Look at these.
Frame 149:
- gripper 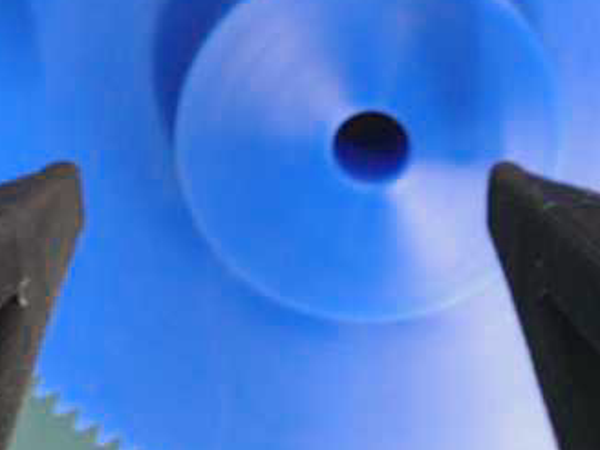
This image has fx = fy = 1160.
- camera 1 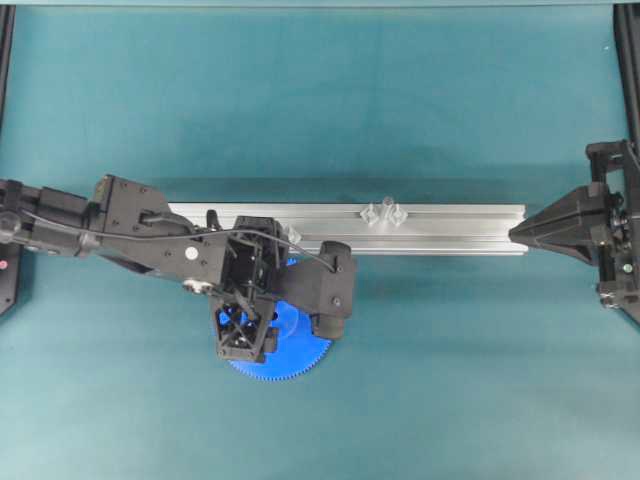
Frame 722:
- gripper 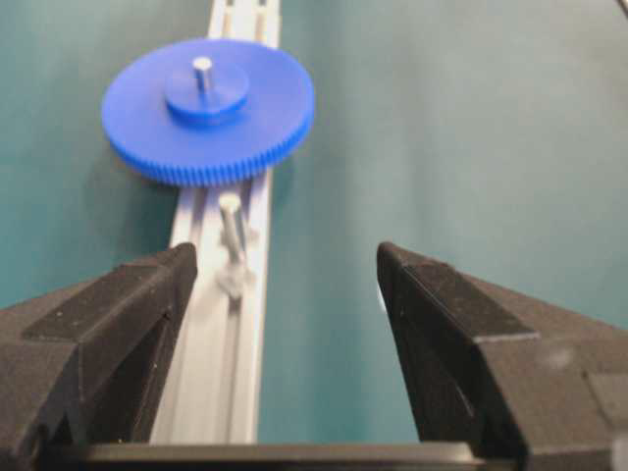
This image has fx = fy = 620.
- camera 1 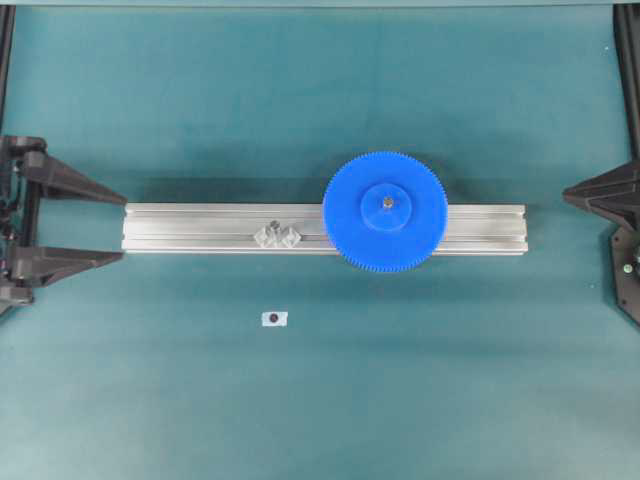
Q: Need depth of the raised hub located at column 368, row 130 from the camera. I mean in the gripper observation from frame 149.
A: 191 mm.
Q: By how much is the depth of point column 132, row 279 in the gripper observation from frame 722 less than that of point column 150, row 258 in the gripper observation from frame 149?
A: 73 mm.
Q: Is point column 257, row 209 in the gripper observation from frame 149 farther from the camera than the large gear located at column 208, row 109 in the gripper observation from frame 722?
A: No.
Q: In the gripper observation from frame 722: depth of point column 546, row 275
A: 410 mm.
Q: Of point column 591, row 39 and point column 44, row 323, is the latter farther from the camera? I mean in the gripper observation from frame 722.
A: No.
